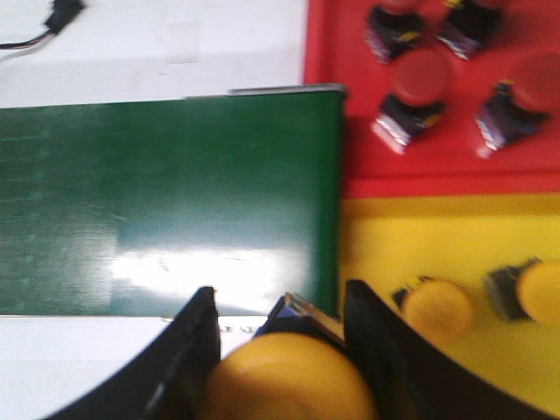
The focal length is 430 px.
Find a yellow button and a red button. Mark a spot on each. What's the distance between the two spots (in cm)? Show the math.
Yellow button: pixel (539, 280), depth ≈ 24.4 cm
Red button: pixel (423, 72), depth ≈ 26.6 cm
Difference across the image ≈ 13.7 cm
Depth difference = 26.6 - 24.4 = 2.2 cm
Distance = √(difference across the image² + depth difference²) = √(13.7² + 2.2²) = 13.9 cm
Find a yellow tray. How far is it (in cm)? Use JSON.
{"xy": [453, 238], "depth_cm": 31.8}
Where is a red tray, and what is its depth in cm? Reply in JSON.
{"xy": [440, 164], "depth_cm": 32.9}
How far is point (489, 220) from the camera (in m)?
0.316
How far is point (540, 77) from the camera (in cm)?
25.6
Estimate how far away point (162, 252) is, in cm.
28.1
